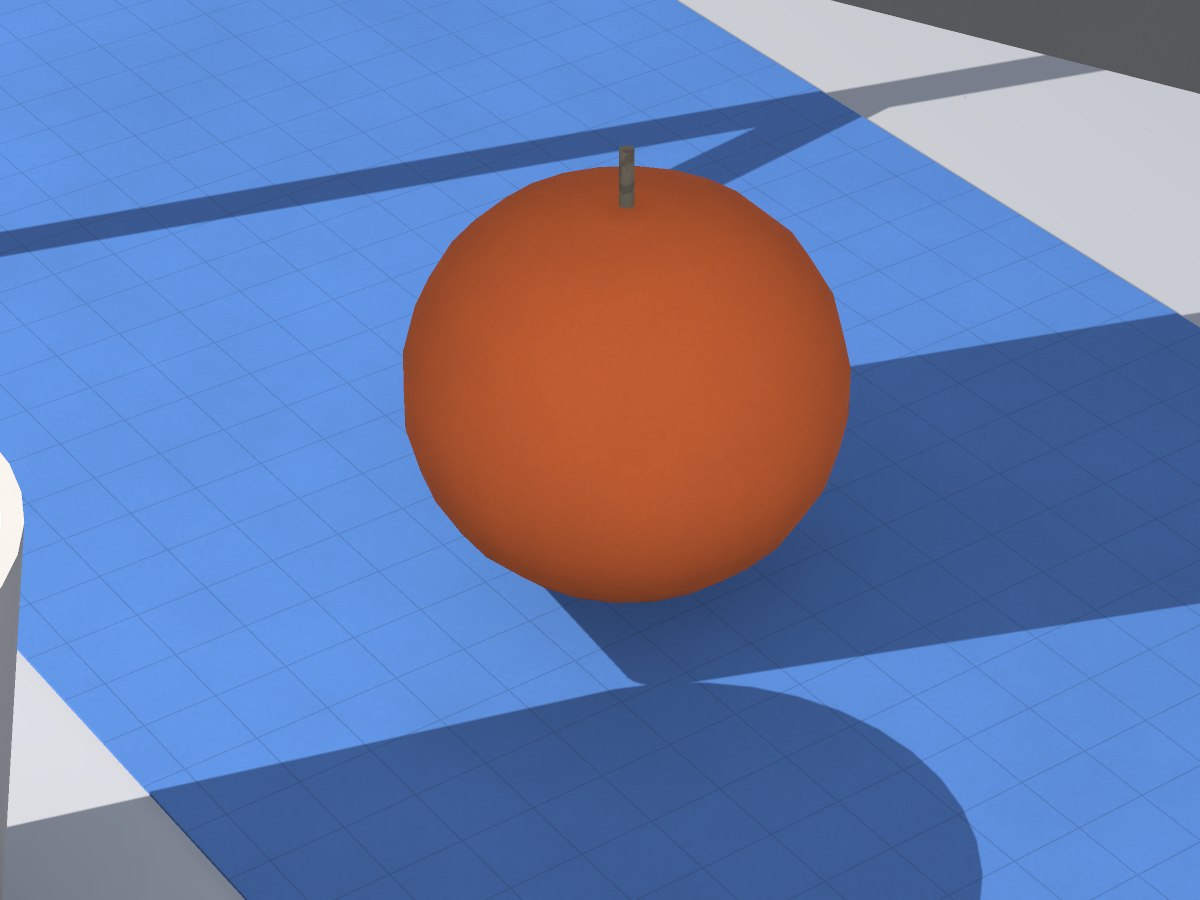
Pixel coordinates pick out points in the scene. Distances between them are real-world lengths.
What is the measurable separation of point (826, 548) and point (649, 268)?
75 mm

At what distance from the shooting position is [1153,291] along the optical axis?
2.083 ft

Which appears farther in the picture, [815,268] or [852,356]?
[852,356]

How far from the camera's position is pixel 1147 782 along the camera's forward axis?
0.514 m

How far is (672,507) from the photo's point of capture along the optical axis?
1.691ft

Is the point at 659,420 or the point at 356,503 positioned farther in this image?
the point at 356,503

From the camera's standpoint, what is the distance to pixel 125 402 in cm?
60.3

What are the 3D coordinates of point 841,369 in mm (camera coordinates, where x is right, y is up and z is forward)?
(39, 13, 534)

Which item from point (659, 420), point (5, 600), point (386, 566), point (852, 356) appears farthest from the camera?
point (852, 356)

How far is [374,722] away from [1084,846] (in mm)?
114

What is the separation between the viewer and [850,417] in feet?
1.963

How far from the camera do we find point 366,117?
691 mm

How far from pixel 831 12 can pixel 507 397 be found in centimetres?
24.5

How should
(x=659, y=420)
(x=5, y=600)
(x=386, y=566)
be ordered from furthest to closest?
1. (x=386, y=566)
2. (x=659, y=420)
3. (x=5, y=600)

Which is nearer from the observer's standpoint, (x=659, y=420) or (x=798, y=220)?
(x=659, y=420)

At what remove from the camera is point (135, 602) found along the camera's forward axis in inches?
21.77

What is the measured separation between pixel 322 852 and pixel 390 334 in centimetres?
14.6

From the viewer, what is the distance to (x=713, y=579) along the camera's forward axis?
0.534 m

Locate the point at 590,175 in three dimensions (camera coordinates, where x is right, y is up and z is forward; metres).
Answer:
(-0.002, 0.045, 0.537)

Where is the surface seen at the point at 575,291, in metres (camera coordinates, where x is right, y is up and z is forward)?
(-0.004, 0.025, 0.513)

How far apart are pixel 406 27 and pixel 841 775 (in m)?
0.266

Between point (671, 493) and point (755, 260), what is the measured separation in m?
0.040

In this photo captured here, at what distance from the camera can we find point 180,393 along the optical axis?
0.605 meters
